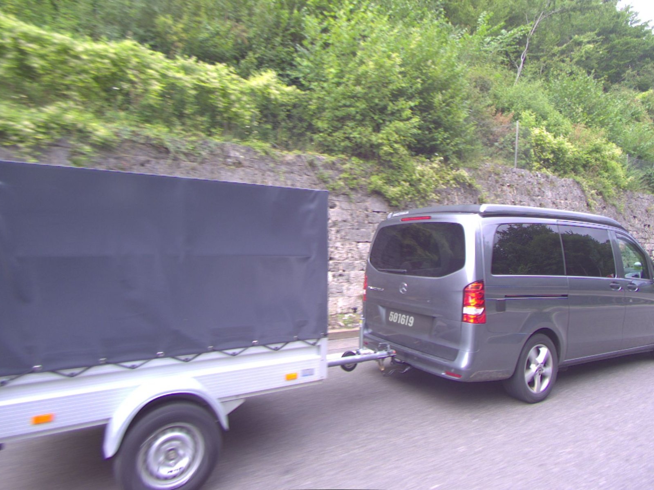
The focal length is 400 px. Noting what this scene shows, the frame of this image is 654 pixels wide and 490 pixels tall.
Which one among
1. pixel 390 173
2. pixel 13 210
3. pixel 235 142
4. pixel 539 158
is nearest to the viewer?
pixel 13 210

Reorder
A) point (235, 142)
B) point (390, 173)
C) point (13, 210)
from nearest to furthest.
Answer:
point (13, 210) → point (235, 142) → point (390, 173)

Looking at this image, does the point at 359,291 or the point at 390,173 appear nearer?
the point at 359,291

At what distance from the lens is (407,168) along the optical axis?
9413 millimetres

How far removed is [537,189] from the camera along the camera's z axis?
12260 mm

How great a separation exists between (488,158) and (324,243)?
10610 millimetres

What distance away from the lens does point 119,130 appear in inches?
259

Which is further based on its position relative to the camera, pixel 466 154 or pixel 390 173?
pixel 466 154

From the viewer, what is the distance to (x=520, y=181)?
11.9 m

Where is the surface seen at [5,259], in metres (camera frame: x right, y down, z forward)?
(-1.63, 0.07, 2.10)

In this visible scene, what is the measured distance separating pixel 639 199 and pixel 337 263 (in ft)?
60.3

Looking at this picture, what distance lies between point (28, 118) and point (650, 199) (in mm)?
21090

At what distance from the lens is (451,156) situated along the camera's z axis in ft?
34.2

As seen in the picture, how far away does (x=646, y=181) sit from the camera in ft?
56.5

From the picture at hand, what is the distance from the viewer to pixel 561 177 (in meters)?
13.2

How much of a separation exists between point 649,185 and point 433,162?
1459 cm

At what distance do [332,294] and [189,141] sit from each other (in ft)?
17.6

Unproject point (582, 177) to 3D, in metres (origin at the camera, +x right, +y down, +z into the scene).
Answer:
(9.05, -2.29, 13.95)

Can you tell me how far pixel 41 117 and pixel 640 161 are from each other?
22739 millimetres

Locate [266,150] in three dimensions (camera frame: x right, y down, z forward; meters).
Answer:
(-1.16, -1.76, 7.84)

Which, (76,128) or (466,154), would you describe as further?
(466,154)

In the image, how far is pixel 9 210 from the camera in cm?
213

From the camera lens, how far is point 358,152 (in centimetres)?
960
